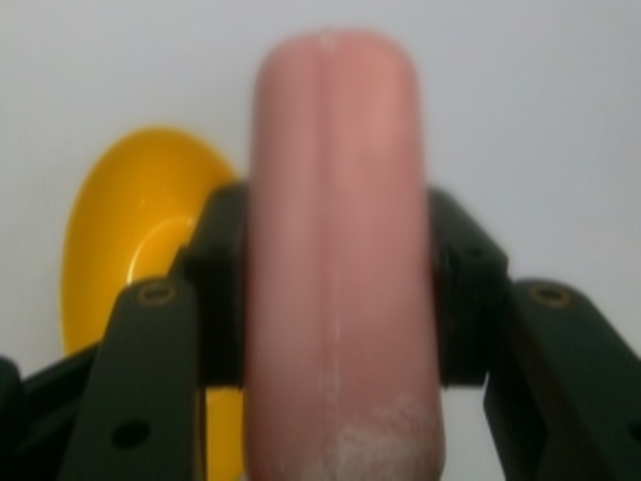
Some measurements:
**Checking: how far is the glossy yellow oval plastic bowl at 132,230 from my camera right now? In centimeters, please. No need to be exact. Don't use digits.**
nineteen centimetres

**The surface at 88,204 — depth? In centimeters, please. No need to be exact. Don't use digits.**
seventeen centimetres

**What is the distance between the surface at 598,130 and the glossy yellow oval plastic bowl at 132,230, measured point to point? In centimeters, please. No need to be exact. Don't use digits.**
twenty-five centimetres

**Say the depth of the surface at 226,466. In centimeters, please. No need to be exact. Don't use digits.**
fifteen centimetres

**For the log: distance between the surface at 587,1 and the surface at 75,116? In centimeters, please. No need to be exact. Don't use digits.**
thirty-two centimetres

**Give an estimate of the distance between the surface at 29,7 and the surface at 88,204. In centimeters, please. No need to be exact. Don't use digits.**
eighteen centimetres

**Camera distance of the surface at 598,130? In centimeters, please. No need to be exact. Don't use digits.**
twenty-seven centimetres

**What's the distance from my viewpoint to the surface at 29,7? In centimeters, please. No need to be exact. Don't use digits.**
twenty-six centimetres

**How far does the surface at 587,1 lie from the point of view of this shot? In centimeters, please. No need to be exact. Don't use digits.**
thirty-one centimetres

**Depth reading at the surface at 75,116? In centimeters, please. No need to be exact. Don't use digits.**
twenty-four centimetres

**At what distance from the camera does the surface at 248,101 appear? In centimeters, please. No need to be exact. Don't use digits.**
twenty-five centimetres

